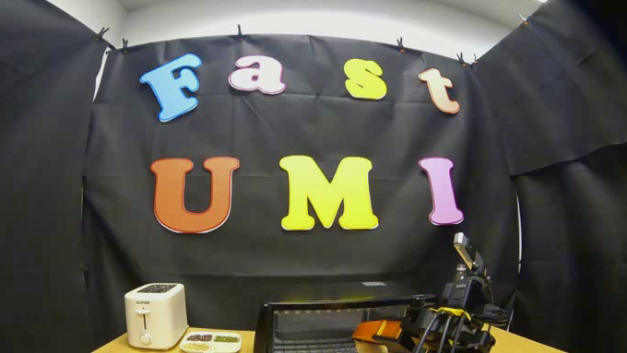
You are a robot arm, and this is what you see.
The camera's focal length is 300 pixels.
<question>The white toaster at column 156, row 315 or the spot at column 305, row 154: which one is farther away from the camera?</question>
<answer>The spot at column 305, row 154.</answer>
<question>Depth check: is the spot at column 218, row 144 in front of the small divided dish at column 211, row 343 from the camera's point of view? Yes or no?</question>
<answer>No.</answer>
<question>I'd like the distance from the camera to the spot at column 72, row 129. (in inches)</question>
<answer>About 28.5 in.</answer>
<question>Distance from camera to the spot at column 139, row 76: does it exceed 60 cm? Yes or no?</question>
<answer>Yes.</answer>
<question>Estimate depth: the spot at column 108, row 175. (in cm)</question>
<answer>About 80.1 cm.</answer>
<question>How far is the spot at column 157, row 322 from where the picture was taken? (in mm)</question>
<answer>About 478 mm.</answer>
